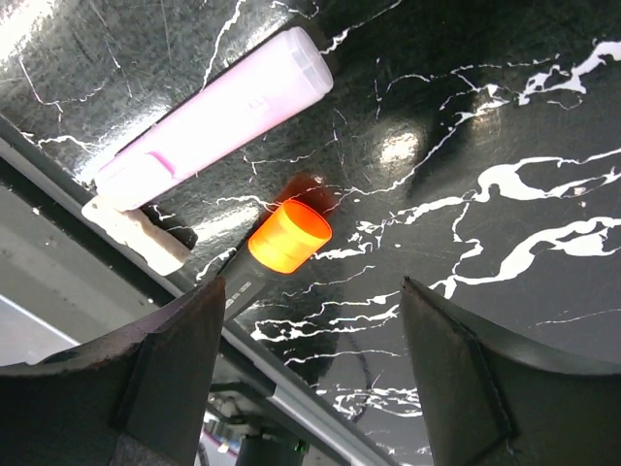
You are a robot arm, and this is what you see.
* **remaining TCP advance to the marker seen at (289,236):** 2.5 cm
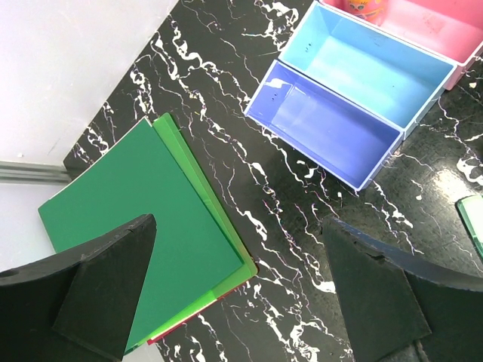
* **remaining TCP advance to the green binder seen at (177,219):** 18.2 cm
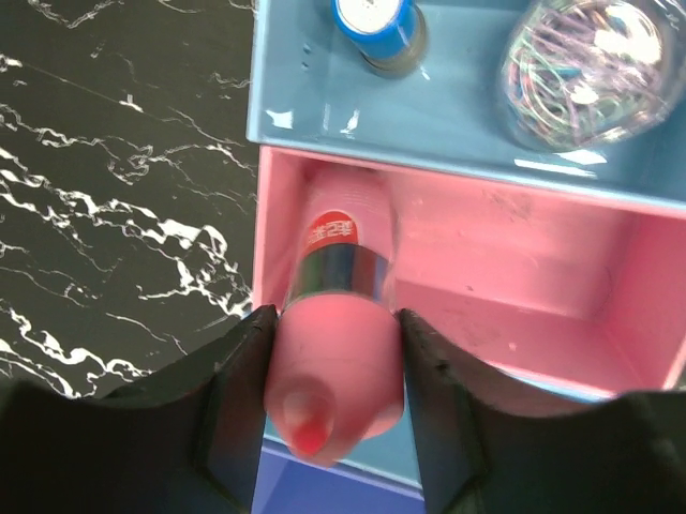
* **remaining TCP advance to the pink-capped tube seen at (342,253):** 1.3 cm
